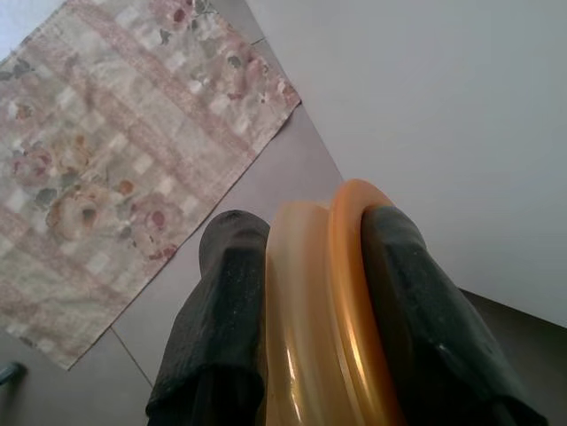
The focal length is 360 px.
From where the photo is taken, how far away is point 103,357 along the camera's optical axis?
622mm

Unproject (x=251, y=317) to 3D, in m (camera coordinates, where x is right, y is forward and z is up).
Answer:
(-0.006, 0.062, -0.018)

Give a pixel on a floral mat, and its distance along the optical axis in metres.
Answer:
(107, 151), 0.597 metres

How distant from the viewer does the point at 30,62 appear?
1.871 ft

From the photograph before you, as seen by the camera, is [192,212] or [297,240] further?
[192,212]

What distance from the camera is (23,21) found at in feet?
1.87

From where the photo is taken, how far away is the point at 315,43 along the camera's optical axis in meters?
0.48

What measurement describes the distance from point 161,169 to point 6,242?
0.891 feet

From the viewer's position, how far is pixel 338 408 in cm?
6.1

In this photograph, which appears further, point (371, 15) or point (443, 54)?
point (371, 15)

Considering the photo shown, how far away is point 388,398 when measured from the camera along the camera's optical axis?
2.39 inches

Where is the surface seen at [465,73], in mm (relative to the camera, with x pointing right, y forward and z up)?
(140, 279, 110)

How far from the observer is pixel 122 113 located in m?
0.60

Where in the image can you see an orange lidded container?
[324, 310]

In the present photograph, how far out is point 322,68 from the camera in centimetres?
50.0

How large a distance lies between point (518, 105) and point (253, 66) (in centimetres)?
47.5

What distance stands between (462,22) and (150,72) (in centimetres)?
50.6

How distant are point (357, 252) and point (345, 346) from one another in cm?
2.0
